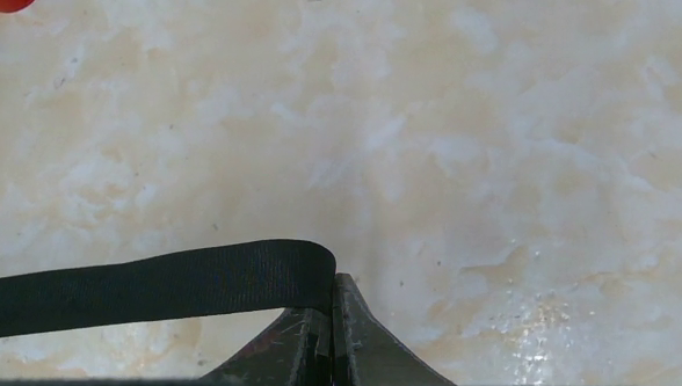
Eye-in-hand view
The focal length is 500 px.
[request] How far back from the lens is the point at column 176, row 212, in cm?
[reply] Around 23.4 cm.
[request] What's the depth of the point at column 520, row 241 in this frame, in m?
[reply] 0.210 m or so.
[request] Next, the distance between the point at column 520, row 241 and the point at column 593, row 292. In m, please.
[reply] Estimated: 0.035 m.
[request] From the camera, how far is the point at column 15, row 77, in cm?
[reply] 26.1 cm or so.
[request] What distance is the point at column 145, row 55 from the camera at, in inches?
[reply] The camera is 9.9 in from the point at column 145, row 55.
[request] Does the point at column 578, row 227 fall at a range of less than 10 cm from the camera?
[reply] No.
